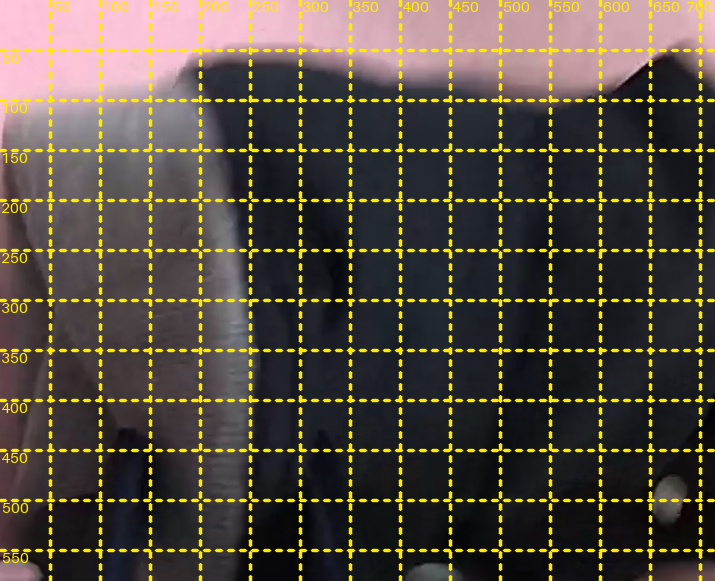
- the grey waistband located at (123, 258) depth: 10.2 cm
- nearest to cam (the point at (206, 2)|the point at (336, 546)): the point at (336, 546)
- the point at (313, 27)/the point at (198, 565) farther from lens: the point at (313, 27)
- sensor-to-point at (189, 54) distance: 18.4 cm
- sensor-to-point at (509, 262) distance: 15.0 cm
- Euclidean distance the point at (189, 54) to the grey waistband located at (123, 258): 10.4 cm
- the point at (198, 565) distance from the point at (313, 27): 16.9 cm
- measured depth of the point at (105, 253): 10.2 cm
